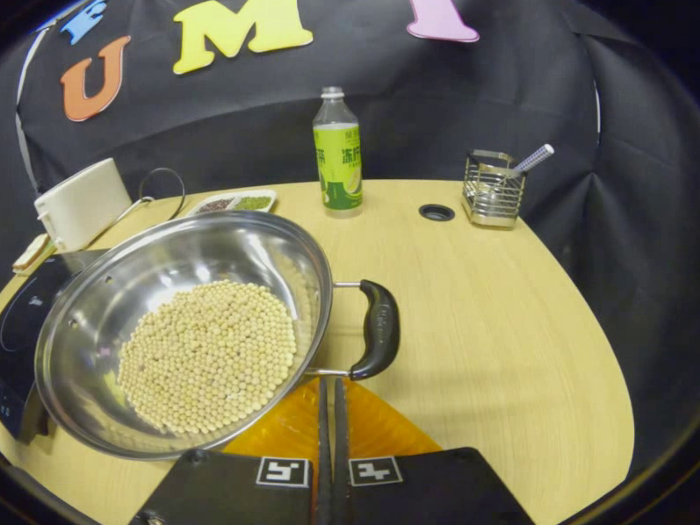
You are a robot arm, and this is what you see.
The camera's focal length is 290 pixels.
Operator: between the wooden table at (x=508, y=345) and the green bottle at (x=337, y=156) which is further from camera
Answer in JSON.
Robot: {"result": "green bottle"}
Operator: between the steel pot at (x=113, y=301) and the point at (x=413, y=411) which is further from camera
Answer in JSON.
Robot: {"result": "steel pot at (x=113, y=301)"}
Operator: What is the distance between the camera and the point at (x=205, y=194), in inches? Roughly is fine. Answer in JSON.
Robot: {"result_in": 22}
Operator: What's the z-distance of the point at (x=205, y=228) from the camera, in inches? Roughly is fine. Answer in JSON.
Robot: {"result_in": 11}
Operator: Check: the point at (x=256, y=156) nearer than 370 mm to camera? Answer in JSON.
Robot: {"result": false}
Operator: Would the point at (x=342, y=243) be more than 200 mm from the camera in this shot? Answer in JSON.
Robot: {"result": true}
